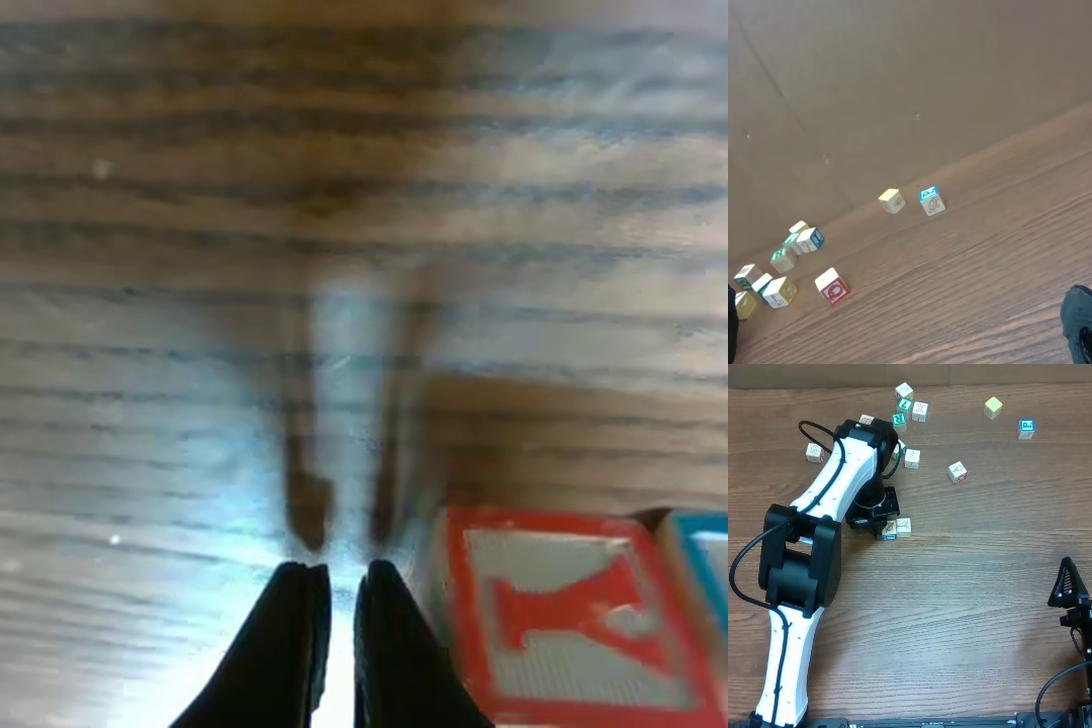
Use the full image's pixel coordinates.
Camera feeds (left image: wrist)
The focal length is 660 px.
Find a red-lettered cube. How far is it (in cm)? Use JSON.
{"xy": [557, 621], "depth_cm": 7.7}
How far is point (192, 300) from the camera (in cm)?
7.3
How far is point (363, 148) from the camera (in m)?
0.062
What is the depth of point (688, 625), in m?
0.078
